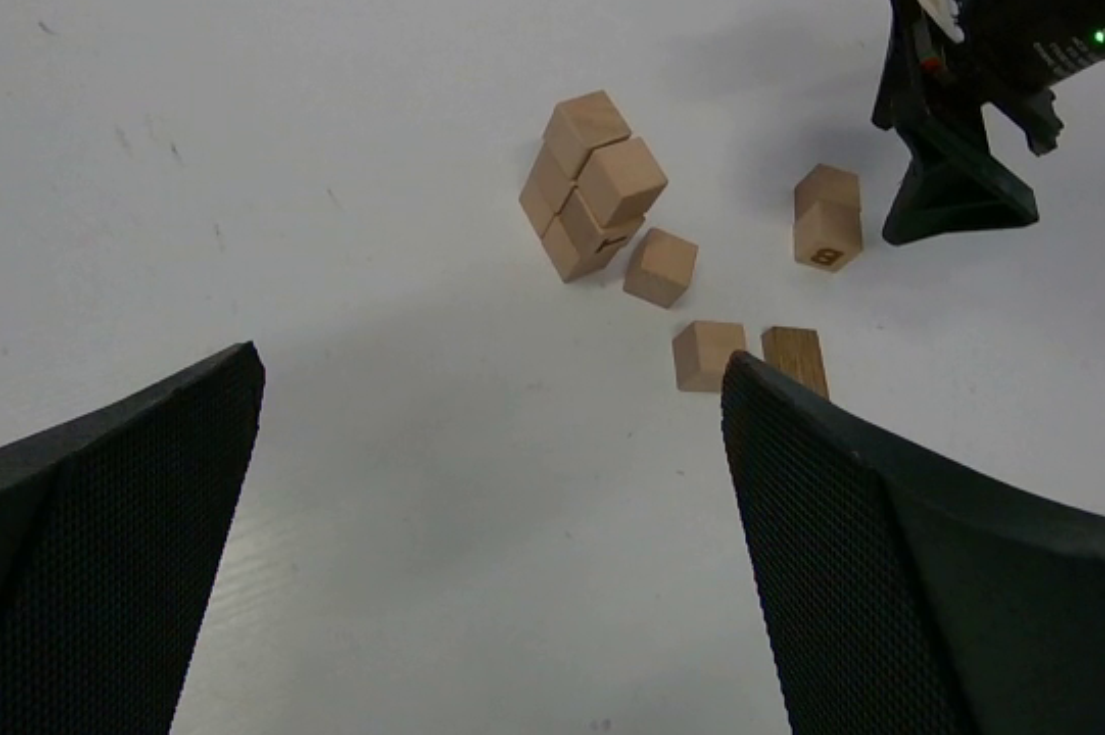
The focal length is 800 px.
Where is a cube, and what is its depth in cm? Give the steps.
Location: (623, 180)
Endpoints: (587, 200), (657, 162)
Apparent size = √((657 - 587)² + (200 - 162)²) = 80 px
Real size ≈ 4.0 cm
Depth = focal length · real size / apparent size = 800 · 4.0 / 80 = 40.0 cm
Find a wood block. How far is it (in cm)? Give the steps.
Location: (658, 276)
Endpoints: (648, 301), (675, 235)
Apparent size = √((675 - 648)² + (301 - 235)²) = 71 px
Real size ≈ 4.1 cm
Depth = focal length · real size / apparent size = 800 · 4.1 / 71 = 46.2 cm
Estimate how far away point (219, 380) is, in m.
0.129
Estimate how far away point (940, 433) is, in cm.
47.7
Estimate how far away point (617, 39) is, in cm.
56.2
